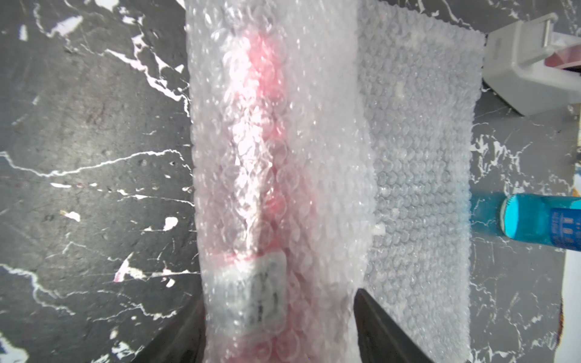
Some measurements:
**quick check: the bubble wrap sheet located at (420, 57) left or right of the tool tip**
right

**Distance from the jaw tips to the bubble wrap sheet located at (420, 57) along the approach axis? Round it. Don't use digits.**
fifteen centimetres

